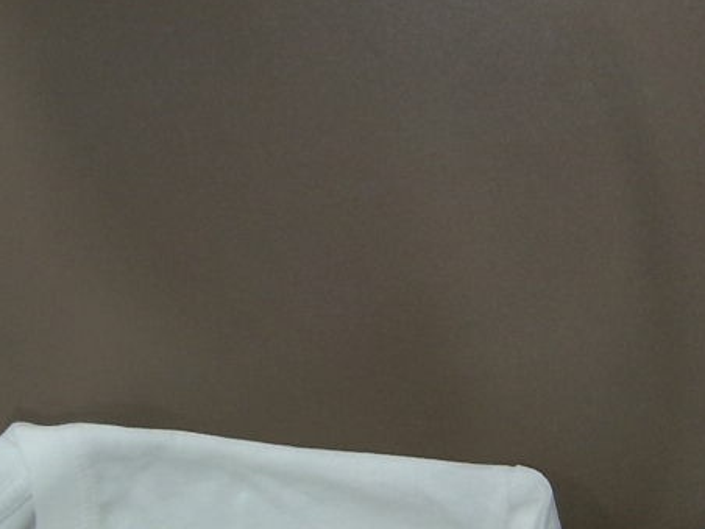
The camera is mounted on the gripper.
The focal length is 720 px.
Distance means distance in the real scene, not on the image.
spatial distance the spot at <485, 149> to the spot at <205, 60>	11.3 centimetres
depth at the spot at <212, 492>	27.8 centimetres
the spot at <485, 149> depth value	26.7 centimetres
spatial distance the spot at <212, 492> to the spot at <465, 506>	9.8 centimetres
